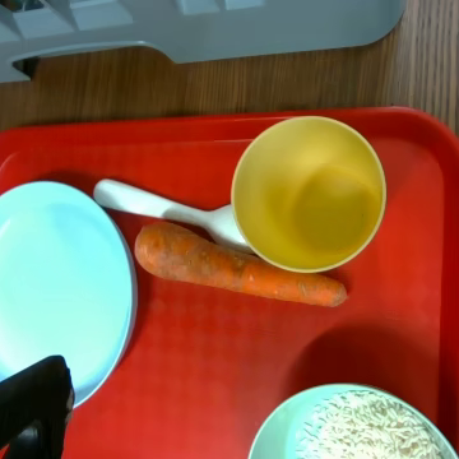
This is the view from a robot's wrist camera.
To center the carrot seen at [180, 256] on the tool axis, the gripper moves 2.4 in to the left and 2.4 in down.
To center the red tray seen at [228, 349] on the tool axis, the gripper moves 1.3 in to the left and 5.2 in down.
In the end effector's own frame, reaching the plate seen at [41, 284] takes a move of 7.7 in to the left, 4.7 in down and 8.5 in forward.
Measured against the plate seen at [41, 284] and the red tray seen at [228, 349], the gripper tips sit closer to the red tray.
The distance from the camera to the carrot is 10.6 in.
